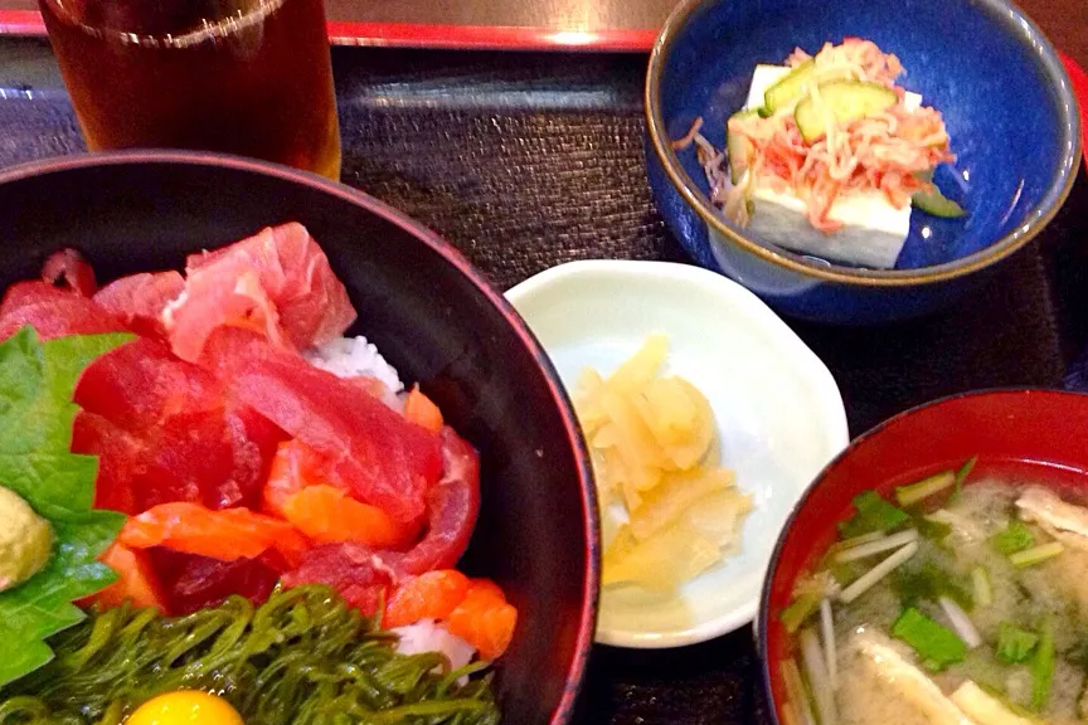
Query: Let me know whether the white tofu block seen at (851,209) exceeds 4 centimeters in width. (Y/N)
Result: Y
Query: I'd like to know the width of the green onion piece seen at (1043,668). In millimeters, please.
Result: 4 millimeters
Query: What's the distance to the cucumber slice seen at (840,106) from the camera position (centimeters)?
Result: 37.3 centimeters
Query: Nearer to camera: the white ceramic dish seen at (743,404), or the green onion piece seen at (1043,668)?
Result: the green onion piece
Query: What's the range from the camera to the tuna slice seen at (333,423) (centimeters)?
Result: 27.8 centimeters
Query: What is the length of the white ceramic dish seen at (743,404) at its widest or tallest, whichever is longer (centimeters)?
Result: 9.4 centimeters
